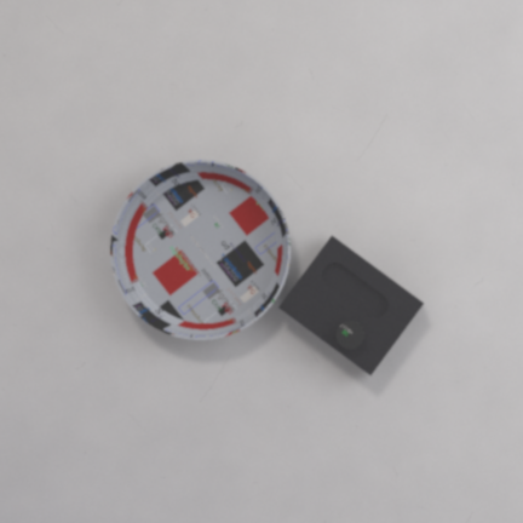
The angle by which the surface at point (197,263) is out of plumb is 90 deg.
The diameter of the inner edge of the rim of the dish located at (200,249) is 5.3 inches.
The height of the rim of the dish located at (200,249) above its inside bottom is 1.0 inches.
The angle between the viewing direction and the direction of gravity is 6 deg.
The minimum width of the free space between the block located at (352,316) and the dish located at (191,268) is 0.2 inches.
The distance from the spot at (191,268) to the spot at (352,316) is 5.3 inches.
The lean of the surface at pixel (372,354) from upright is 90 deg.
